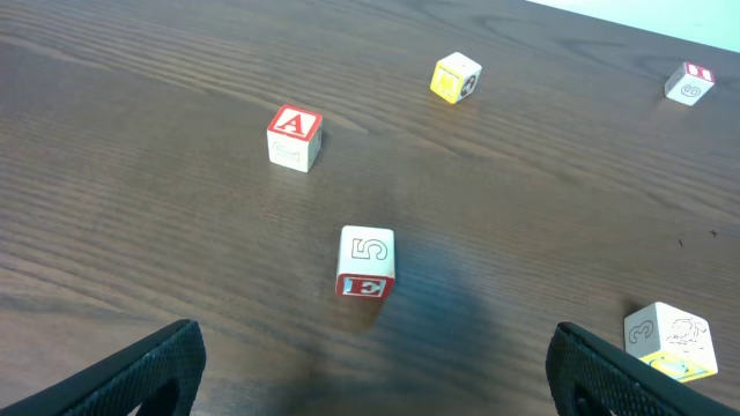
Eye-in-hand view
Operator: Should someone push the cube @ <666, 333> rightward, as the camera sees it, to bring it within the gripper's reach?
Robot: No.
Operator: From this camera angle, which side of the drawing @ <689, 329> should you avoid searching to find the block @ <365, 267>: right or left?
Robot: Right.
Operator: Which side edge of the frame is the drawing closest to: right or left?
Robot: Right.
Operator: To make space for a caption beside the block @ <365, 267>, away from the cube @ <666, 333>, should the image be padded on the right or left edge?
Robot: Left.
